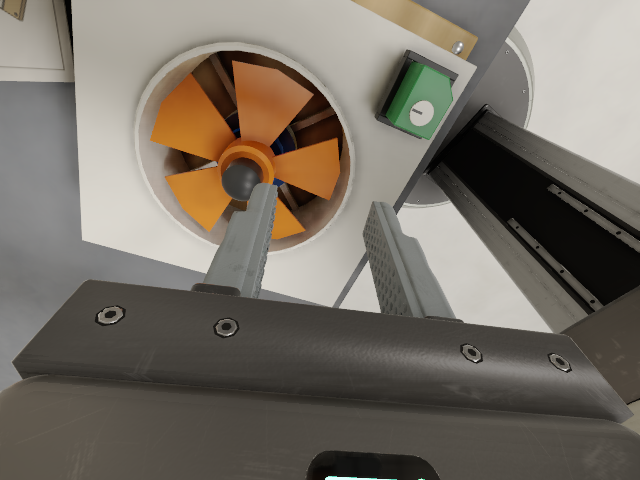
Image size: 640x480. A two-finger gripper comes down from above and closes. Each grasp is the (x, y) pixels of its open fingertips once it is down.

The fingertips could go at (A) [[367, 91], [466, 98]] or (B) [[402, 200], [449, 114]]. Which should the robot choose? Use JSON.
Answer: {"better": "A", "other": "slips"}

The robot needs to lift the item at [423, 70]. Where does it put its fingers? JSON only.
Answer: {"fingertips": [[376, 157], [455, 18]]}

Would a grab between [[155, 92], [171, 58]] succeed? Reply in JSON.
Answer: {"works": false, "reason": "too_narrow"}

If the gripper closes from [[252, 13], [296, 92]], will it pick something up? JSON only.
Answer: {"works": false, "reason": "slips"}

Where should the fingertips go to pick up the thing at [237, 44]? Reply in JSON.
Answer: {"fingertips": [[122, 98], [165, 121]]}

